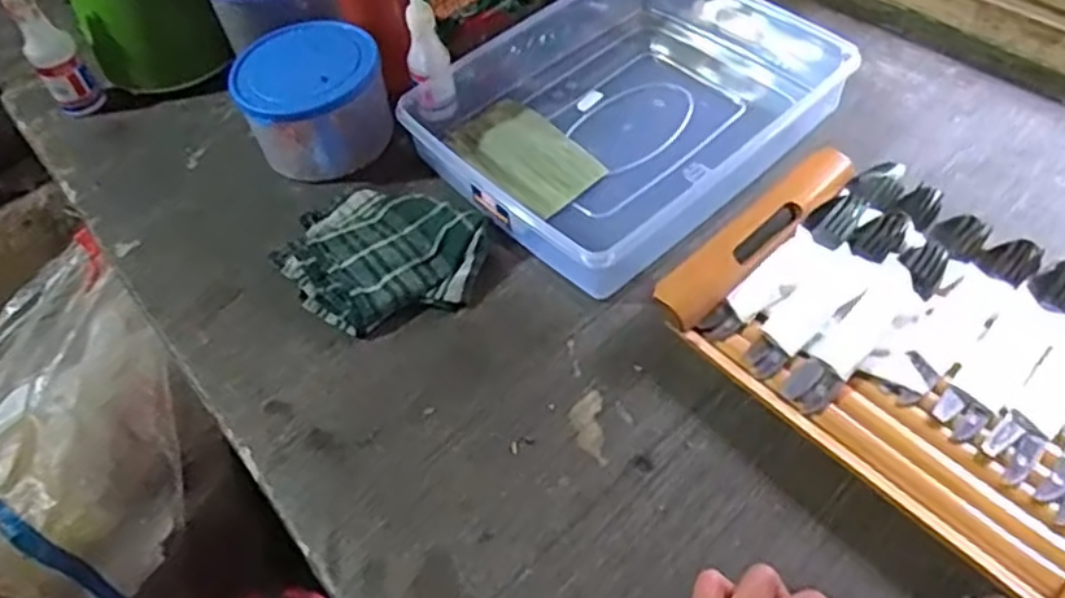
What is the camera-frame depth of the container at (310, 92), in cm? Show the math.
Opposite edges: (231, 99), (389, 99)
Real size across the line of sight: about 15.6 cm
Size in pixels = 389 - 231 = 158 px
Focal length: about 800 px
Distance from the camera = focal length * real size / size in pixels = 800 * 15.6 / 158 = 79.0 cm
